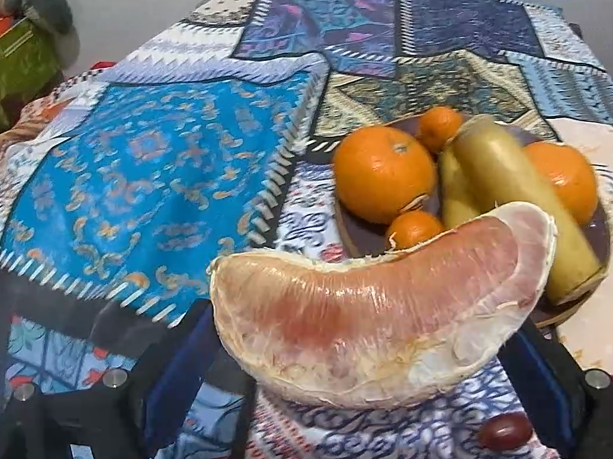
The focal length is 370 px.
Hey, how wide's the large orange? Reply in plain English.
About 59 mm.
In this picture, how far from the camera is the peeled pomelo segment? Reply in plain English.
The depth is 92 mm.
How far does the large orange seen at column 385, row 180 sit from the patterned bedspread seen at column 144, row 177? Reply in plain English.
Approximately 168 mm.
